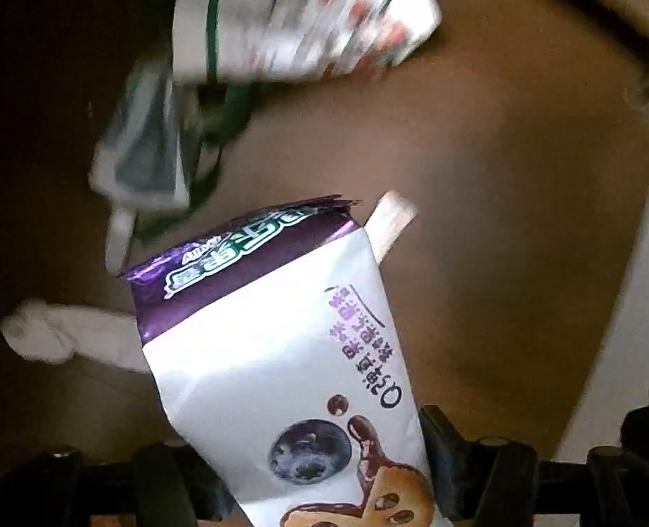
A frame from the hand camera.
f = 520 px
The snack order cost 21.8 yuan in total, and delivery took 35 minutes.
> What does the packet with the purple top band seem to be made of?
It seems to be made of thin, shiny plastic film.
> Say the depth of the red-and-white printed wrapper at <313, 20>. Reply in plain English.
In camera coordinates, the red-and-white printed wrapper at <313, 20> has a depth of 330 mm.
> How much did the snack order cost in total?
21.8 yuan
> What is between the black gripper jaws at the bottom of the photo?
a white and purple snack packet
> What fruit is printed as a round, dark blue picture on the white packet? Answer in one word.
blueberry
